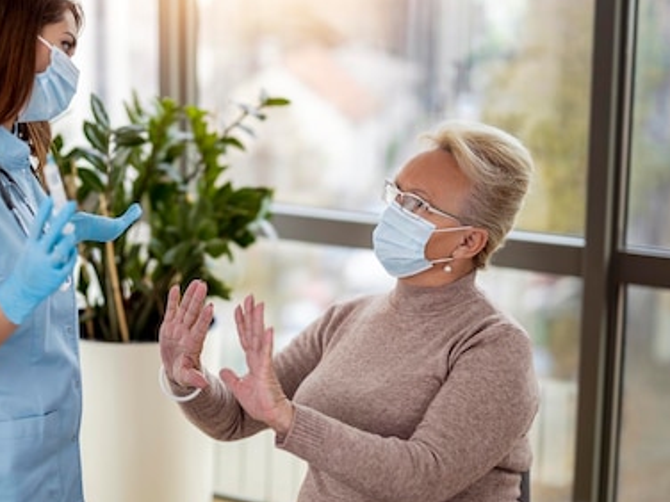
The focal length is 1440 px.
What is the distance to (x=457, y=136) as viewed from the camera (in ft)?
7.87

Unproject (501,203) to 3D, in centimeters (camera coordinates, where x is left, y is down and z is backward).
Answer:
(-28, -8, -240)

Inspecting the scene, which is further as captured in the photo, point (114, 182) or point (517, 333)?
point (114, 182)

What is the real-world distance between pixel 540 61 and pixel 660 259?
1.85 feet

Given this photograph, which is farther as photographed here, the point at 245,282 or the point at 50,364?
the point at 245,282

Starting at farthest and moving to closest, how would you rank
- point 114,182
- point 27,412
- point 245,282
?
1. point 245,282
2. point 114,182
3. point 27,412

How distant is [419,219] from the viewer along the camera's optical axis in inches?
93.5

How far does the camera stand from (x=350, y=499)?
2.35 m

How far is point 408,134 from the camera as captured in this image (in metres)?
3.79

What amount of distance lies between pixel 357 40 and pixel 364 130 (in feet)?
0.79

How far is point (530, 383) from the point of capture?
2.32 meters

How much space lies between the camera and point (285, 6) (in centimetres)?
389

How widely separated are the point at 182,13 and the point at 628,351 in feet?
5.03

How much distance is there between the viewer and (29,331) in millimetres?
2194

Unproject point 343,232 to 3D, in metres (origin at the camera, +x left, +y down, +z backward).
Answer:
(-0.02, -0.05, -3.85)

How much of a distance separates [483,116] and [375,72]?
329mm

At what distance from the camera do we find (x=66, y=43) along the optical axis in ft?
7.39

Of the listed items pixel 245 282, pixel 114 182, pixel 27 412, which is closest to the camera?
pixel 27 412

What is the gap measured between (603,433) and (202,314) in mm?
1686

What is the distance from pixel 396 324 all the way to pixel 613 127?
1241 millimetres

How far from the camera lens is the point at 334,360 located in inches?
97.0

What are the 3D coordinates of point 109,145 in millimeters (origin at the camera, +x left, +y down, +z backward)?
(518, -244, -3276)

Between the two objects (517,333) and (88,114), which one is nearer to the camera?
(517,333)
